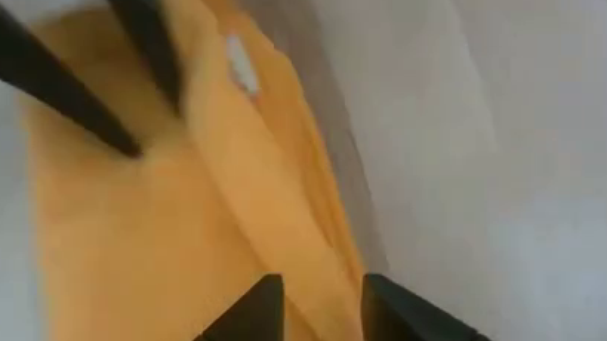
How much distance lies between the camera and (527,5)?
0.190m

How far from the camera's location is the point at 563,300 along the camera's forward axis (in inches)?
6.11

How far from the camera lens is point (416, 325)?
0.077m

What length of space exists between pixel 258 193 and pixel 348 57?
7.4cm

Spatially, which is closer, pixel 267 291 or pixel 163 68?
pixel 267 291

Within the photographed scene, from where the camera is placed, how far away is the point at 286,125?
0.171 m

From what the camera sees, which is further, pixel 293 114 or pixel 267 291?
pixel 293 114

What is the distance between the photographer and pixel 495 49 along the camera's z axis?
7.37 inches

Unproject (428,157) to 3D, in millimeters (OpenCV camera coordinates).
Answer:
(45, -4, 179)

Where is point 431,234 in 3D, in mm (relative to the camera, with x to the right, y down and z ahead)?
(45, 23, 170)

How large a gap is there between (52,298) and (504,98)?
185 mm

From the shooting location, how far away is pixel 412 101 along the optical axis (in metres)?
0.187

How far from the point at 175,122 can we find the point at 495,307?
13.5cm

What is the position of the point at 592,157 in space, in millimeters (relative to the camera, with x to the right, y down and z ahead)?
(97, -4, 168)

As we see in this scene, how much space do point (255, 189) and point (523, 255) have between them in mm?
92

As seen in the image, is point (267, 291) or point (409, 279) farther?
point (409, 279)

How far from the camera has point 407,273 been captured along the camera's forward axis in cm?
16.7

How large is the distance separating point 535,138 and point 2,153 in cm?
22.6

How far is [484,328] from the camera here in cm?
15.7

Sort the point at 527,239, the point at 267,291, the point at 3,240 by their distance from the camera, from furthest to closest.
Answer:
the point at 3,240, the point at 527,239, the point at 267,291

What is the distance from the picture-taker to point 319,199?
0.164 m

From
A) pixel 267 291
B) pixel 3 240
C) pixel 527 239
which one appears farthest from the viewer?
pixel 3 240

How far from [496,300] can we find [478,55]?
0.090m
